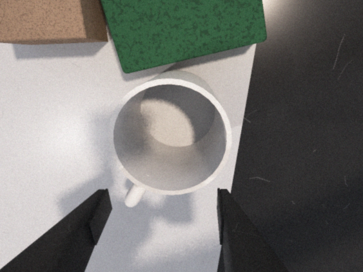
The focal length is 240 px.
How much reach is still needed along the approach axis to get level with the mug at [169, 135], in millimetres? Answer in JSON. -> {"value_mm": 86}
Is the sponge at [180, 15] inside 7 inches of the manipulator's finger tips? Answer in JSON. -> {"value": true}
